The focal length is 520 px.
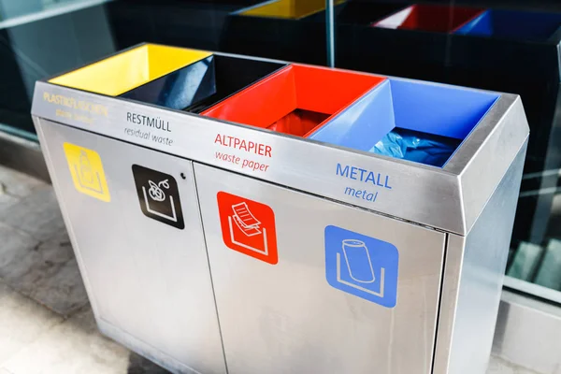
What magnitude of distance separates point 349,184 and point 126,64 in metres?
0.96

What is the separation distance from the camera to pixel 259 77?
1.45m

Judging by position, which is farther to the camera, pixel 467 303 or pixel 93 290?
pixel 93 290

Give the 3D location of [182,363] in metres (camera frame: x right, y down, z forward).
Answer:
(-0.30, 0.53, 1.58)

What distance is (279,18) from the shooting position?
1822 mm

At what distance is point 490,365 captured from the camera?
162 cm

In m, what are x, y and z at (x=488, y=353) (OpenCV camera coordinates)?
(0.57, 0.46, 1.43)

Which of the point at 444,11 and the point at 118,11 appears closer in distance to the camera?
the point at 444,11

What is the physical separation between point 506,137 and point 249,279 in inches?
24.7

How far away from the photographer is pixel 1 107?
3.20m

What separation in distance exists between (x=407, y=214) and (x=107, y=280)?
42.2 inches

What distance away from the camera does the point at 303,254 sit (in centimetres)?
106

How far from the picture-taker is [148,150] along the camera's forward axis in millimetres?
1205

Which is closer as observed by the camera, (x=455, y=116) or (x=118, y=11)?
(x=455, y=116)

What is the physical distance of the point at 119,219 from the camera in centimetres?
141

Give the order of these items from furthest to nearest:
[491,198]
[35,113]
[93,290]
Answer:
[93,290], [35,113], [491,198]

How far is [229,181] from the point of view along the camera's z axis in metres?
1.09

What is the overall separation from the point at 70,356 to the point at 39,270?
576mm

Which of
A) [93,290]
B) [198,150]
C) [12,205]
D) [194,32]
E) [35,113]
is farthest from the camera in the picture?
[12,205]

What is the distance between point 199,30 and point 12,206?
4.65ft

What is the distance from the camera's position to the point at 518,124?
1.06 meters

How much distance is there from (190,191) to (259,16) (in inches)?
36.5

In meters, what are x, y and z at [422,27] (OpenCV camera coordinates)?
(0.44, -0.49, 1.62)
